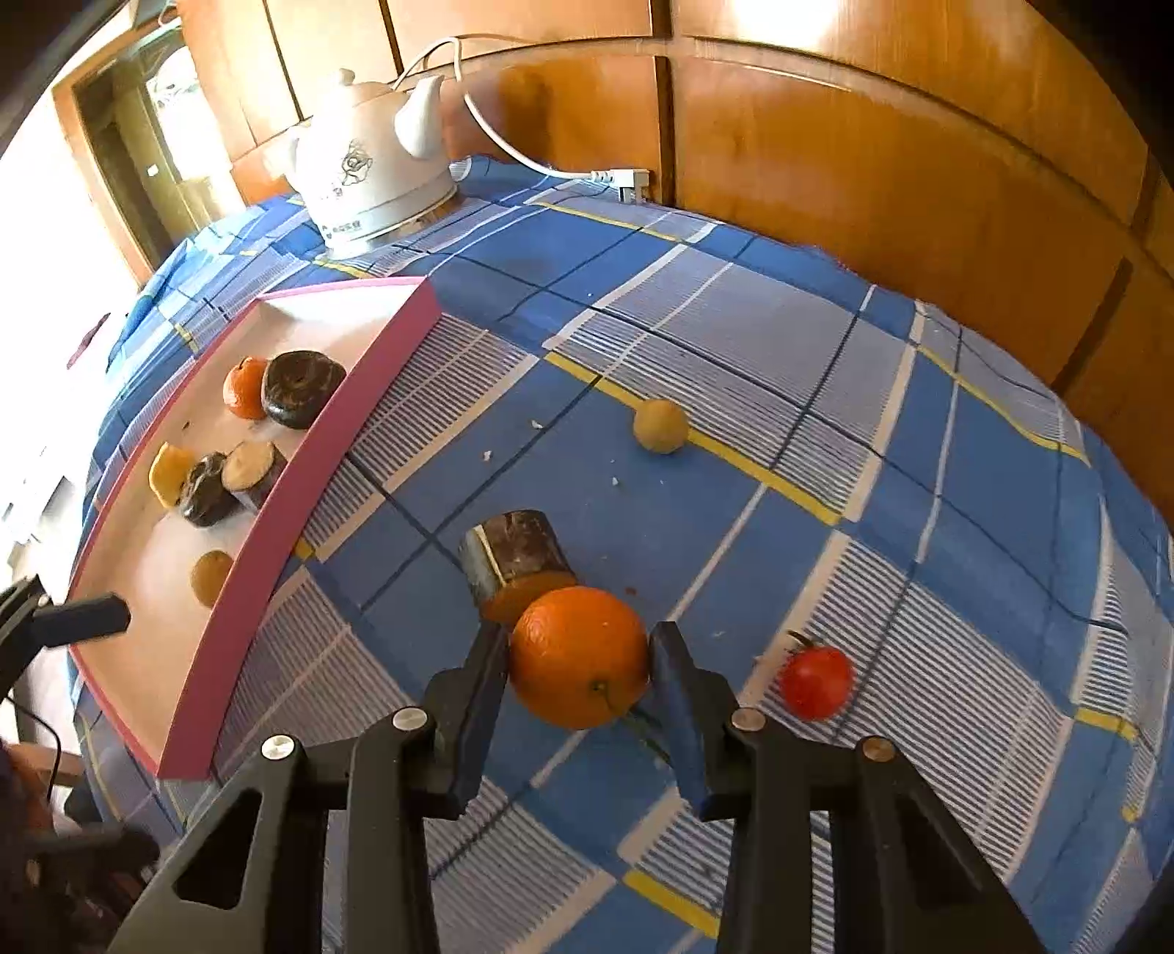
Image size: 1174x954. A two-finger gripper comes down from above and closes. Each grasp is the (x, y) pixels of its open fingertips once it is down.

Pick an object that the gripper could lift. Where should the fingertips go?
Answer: [[601, 434], [718, 434]]

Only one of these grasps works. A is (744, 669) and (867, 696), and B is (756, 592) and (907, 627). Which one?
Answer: A

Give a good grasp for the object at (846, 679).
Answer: [[789, 624], [825, 749]]

